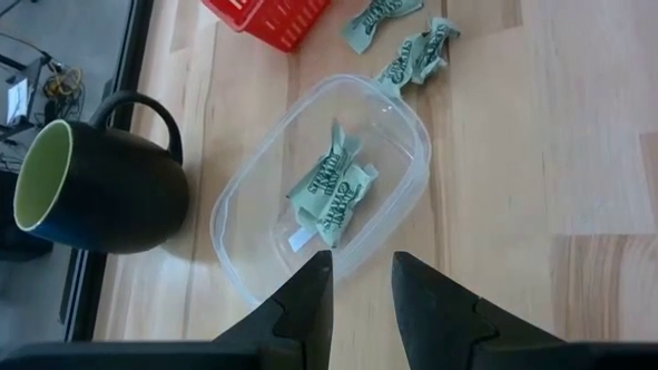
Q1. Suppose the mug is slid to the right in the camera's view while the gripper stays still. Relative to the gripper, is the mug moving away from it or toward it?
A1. Toward it.

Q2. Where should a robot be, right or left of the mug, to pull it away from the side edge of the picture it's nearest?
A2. Right.

